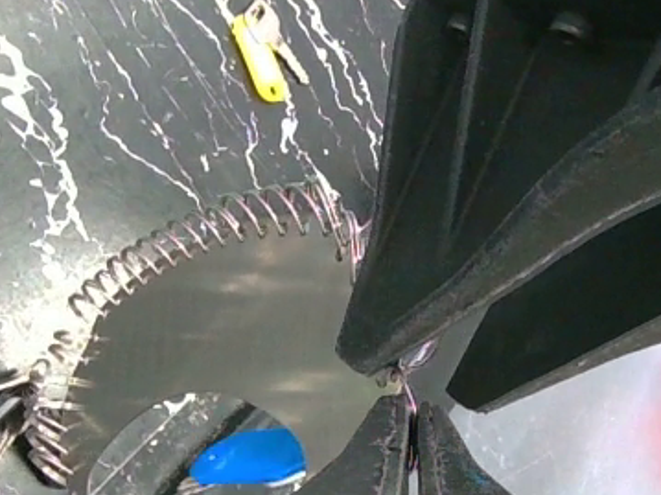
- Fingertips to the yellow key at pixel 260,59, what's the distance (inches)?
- 12.5 in.
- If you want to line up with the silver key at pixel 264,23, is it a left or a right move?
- Left.
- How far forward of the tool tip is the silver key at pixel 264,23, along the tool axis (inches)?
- 12.2 in.
